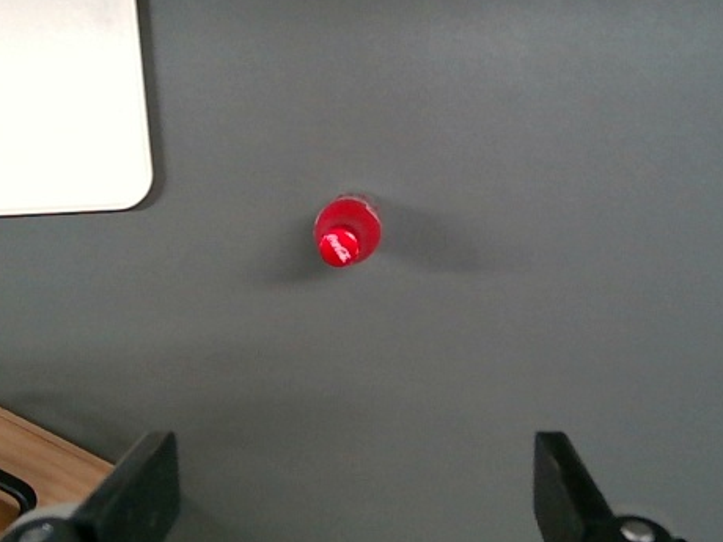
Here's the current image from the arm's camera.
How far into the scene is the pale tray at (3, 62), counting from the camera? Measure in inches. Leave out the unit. 22.6
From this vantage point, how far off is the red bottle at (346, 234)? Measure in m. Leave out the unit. 0.415
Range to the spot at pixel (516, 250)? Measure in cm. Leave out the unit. 59.2
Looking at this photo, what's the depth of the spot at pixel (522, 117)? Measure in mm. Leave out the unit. 568
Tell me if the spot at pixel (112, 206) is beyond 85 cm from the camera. no
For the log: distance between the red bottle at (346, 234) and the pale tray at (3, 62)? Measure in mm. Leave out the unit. 404
